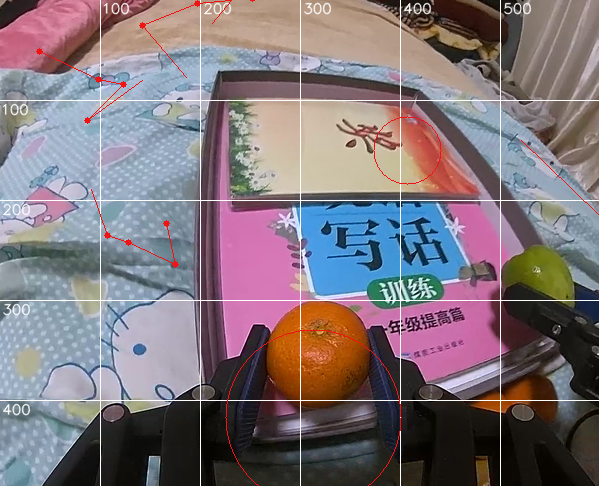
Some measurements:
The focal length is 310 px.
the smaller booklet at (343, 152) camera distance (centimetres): 23
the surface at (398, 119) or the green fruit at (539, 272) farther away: surface at (398, 119)
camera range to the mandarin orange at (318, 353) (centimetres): 10
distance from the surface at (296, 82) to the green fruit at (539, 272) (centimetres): 27
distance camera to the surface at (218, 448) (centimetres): 6
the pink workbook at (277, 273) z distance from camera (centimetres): 17
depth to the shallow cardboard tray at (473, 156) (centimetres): 24
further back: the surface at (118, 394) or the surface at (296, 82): surface at (296, 82)
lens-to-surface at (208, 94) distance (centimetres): 29
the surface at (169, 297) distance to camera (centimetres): 15
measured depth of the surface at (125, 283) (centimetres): 15
